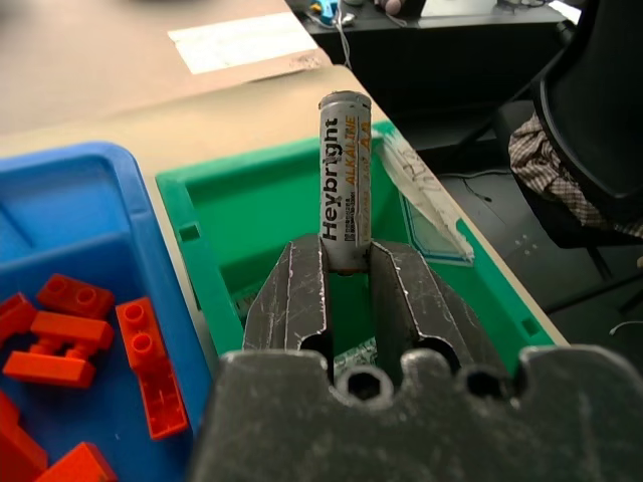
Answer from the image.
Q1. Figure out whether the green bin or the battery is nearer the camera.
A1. battery

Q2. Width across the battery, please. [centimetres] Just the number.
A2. 1.3

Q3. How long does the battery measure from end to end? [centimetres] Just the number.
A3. 4.7

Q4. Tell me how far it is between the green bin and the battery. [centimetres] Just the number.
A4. 10.2

